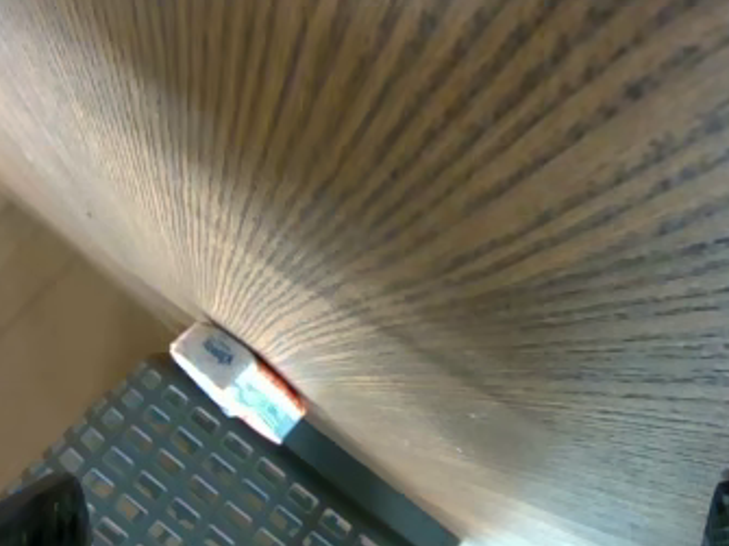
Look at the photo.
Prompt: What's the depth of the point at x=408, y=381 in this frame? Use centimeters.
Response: About 17.1 cm.

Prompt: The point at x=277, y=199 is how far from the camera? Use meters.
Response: About 0.116 m.

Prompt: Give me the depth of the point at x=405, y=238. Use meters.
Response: About 0.091 m.

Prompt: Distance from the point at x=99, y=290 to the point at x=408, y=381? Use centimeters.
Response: About 88.7 cm.

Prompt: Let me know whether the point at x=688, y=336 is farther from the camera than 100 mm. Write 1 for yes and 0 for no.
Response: 0

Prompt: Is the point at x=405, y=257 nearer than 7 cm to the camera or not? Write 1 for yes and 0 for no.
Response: 0

